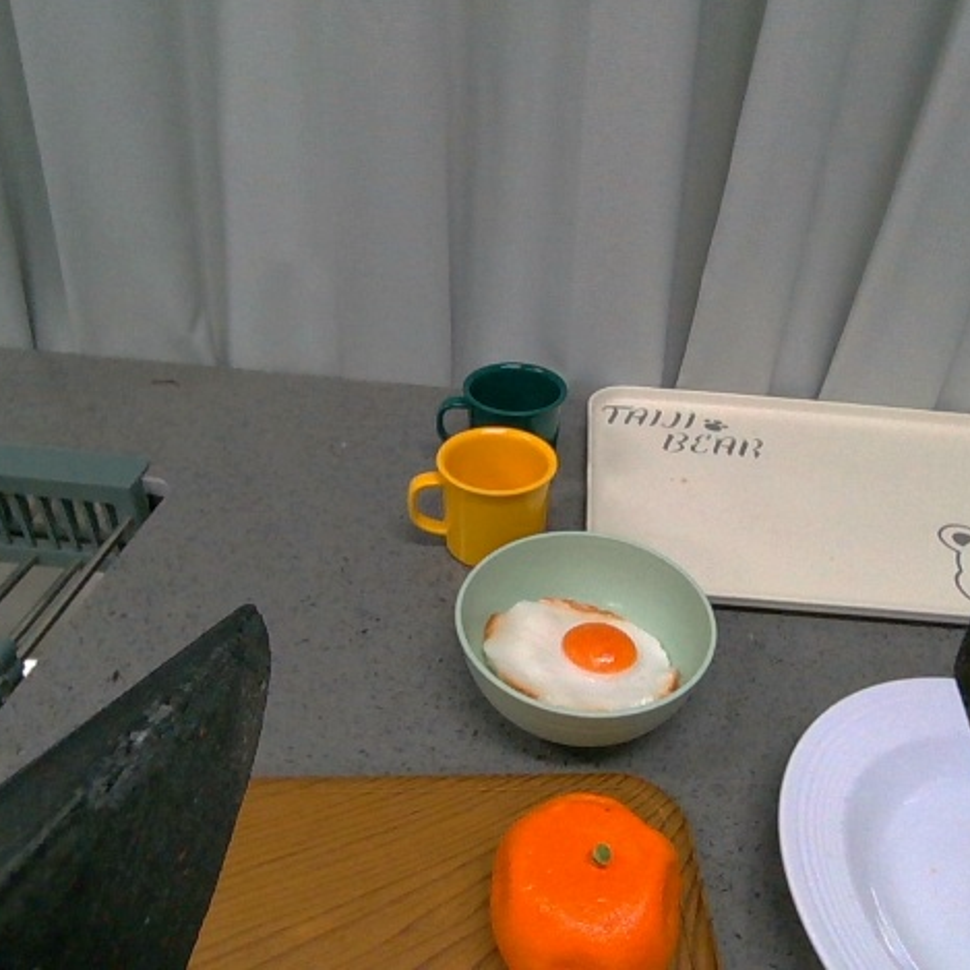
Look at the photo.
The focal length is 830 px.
Need to align with the plate near (900,861): what's my horizontal and vertical correction? Give it in centimetres. Roughly is fine.
=> Right 16 centimeters / down 27 centimeters
How far is the plate near (900,861) beyond where the jaws currently end, along the gripper axis? Give it in centimetres. Roughly is fine.
=> 16 centimeters
Along the gripper's pointing direction, would the orange lie beyond a 4 centimeters advance?
=> Yes
